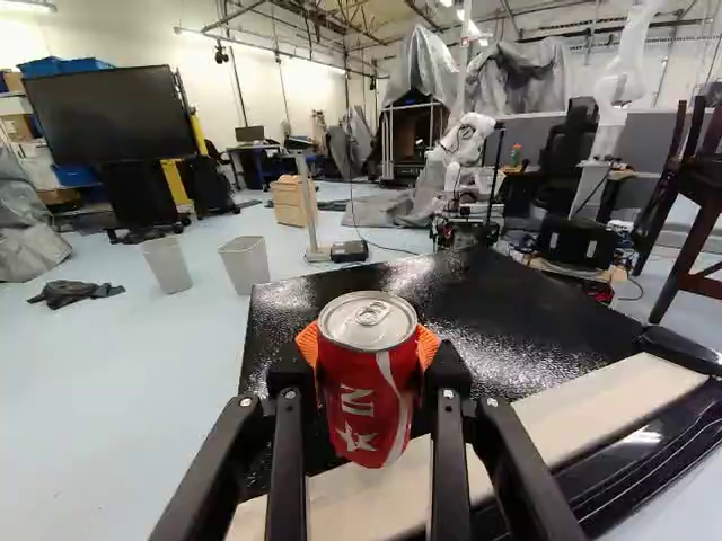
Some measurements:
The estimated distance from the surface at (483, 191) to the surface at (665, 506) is 2.11 m.
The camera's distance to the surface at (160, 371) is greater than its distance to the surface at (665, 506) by 0.63 m.
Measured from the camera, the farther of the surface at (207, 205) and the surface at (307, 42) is the surface at (307, 42).
